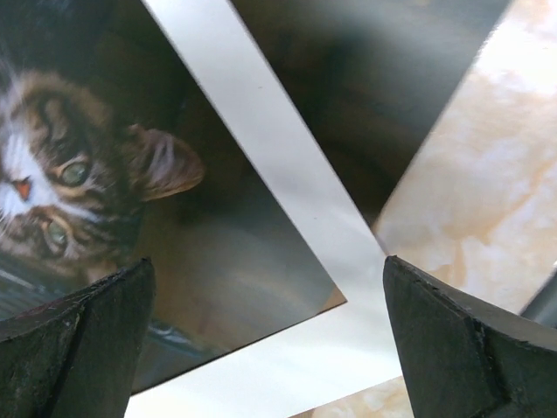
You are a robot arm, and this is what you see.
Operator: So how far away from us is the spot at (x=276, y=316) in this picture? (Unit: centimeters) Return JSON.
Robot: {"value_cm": 17.7}
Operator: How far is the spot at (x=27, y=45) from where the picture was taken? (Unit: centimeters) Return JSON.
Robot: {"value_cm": 14.6}
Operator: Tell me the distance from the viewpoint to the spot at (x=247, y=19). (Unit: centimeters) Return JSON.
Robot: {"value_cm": 13.1}
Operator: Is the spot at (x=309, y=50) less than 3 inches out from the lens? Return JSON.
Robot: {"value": false}
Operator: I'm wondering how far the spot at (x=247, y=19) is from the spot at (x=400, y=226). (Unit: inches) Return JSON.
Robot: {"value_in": 3.8}
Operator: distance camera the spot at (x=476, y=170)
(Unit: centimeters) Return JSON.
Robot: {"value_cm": 13.9}
